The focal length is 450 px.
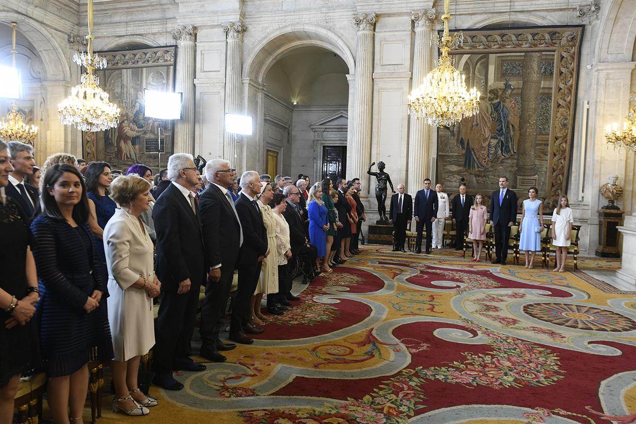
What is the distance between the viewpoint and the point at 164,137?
13859 mm

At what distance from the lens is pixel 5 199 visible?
196 centimetres

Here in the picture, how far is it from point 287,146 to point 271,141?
2.01m

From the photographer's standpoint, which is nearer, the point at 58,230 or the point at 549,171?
the point at 58,230

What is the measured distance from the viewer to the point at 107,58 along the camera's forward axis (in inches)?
569

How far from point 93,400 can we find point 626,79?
12.5 meters

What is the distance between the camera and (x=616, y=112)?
10.7m

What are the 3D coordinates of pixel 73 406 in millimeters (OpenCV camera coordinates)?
(-1291, 1031, 2361)

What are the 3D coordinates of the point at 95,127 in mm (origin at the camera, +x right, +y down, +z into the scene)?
(-6106, -2301, 12227)

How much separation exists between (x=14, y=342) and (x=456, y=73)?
29.1 feet

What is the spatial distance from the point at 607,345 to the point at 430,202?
6.16 metres

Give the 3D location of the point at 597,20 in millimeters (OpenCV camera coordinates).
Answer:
(6849, -4689, 10953)

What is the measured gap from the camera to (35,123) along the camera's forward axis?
15.1 m

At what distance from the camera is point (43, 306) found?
2205mm

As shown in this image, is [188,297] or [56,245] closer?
[56,245]

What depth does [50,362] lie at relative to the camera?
2182 mm

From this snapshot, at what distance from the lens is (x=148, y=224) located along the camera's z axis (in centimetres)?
419

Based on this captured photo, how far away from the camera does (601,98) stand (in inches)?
424

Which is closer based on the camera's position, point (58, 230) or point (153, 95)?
point (58, 230)

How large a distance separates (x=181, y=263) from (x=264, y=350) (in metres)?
1.35

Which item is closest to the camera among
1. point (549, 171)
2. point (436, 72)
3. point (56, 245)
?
point (56, 245)

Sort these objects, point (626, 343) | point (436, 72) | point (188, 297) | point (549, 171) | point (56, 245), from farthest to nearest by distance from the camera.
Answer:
1. point (549, 171)
2. point (436, 72)
3. point (626, 343)
4. point (188, 297)
5. point (56, 245)

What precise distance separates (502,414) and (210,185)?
2.69 metres
